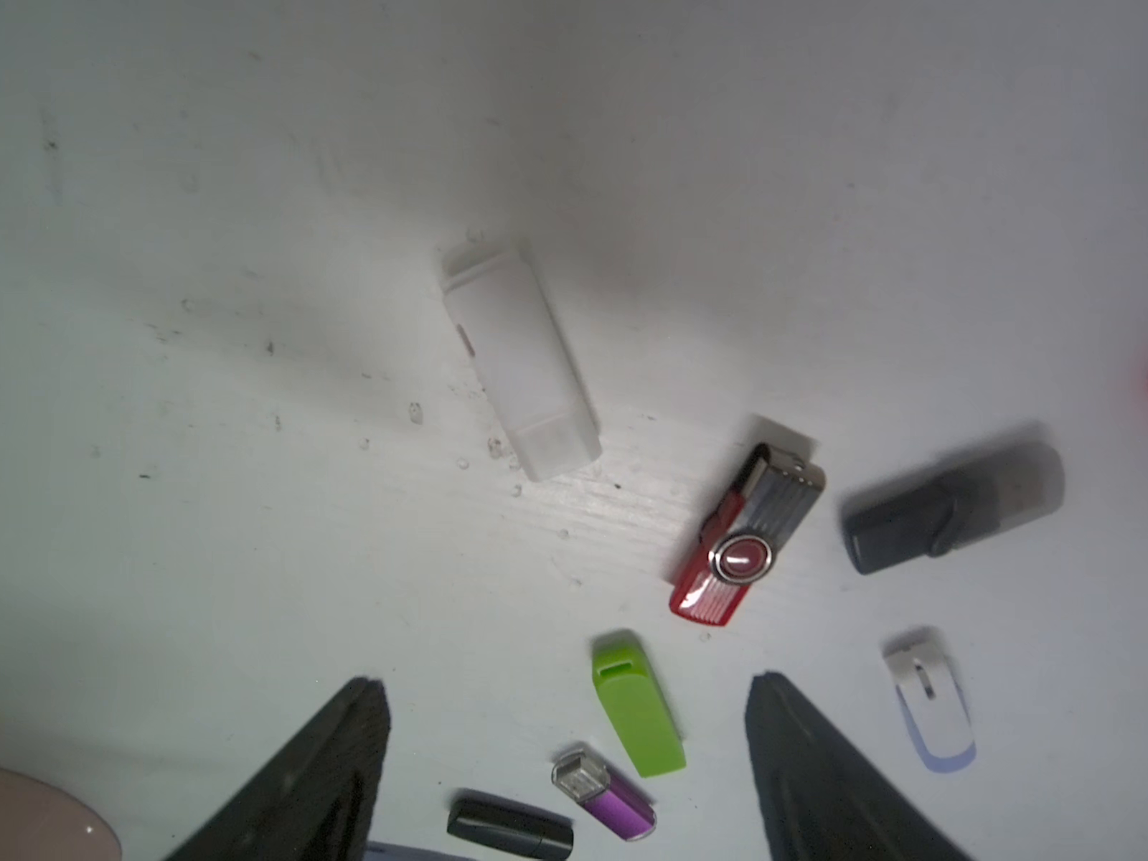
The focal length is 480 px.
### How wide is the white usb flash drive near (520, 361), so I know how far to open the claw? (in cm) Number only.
2.3

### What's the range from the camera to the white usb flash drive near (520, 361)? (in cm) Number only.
11.5

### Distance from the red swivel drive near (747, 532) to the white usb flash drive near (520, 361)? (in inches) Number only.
2.9

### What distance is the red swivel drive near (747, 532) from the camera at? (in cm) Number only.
12.8

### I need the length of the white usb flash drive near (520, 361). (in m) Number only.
0.057

